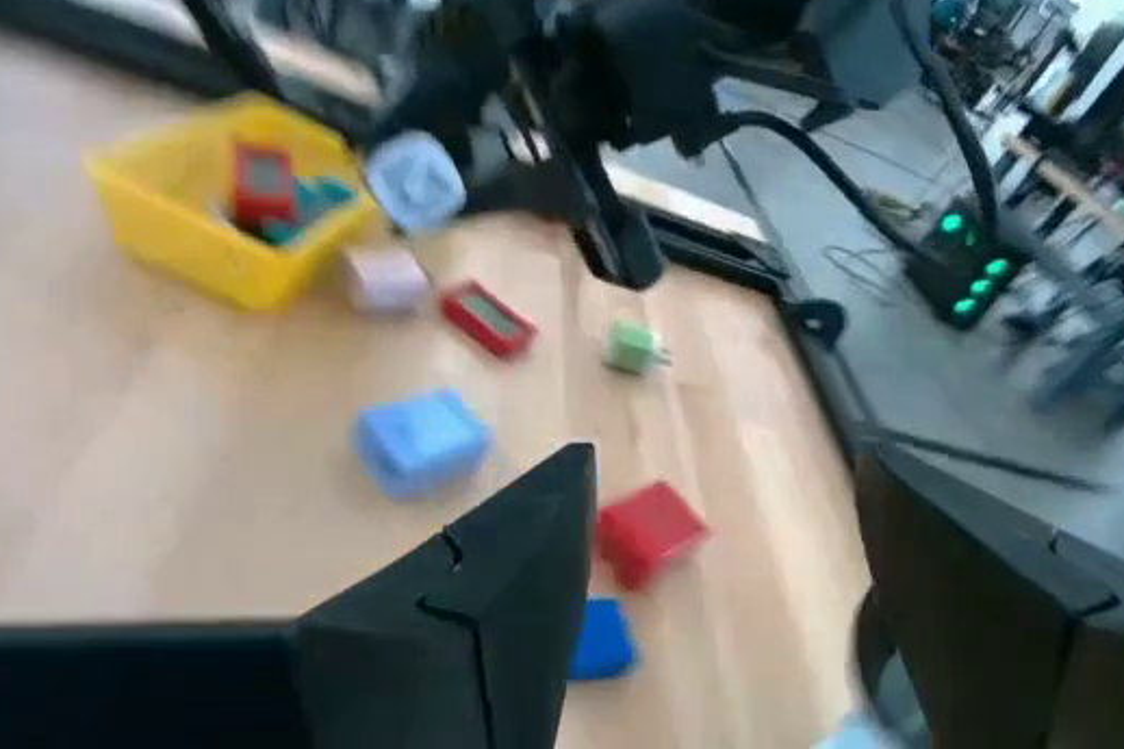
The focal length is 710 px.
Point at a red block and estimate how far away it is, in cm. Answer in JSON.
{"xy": [654, 528], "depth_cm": 39.7}
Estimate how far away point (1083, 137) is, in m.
3.622
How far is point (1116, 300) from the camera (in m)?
3.025
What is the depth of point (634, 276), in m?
0.322
